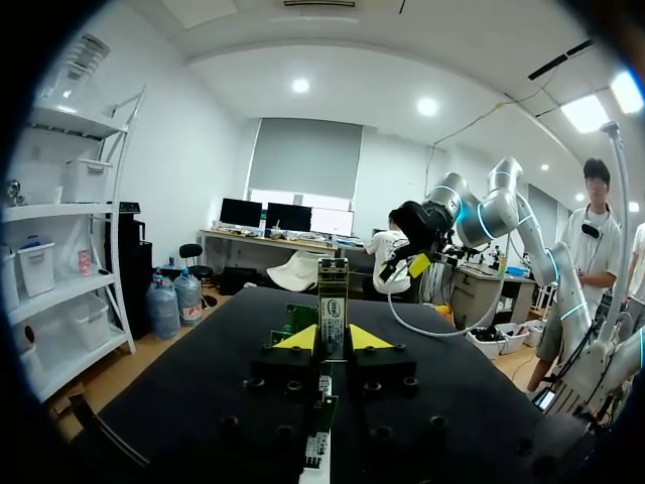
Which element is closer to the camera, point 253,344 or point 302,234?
point 253,344

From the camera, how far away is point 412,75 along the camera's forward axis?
148.7cm

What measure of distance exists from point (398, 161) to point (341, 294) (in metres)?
3.253

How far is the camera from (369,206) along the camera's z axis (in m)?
3.012

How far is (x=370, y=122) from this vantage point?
2.704 m

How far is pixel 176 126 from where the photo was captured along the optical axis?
1.472 metres

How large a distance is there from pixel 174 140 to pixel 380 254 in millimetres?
2645

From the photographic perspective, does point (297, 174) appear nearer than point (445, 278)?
No

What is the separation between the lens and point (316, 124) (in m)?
2.893

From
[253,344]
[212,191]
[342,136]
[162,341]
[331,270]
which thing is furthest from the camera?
[342,136]

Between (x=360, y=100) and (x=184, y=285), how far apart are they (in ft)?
9.009

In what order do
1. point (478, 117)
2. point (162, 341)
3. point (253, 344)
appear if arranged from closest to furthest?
point (253, 344)
point (162, 341)
point (478, 117)

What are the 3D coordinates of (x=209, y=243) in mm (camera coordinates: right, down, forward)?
(-1684, -43, 2558)

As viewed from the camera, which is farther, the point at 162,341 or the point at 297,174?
the point at 297,174

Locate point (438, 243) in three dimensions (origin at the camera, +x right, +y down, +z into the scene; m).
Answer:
(0.199, -0.006, 0.362)

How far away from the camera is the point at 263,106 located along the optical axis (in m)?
2.455

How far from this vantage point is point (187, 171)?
1.872 meters

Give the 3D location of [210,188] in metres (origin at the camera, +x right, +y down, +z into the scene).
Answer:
(-1.609, -0.771, 2.390)

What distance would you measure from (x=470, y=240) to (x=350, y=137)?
2.929 meters

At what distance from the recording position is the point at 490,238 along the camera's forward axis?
42.1cm

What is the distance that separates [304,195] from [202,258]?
1.709 m

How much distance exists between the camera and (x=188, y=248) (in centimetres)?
180.5

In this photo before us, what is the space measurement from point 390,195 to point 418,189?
0.467m
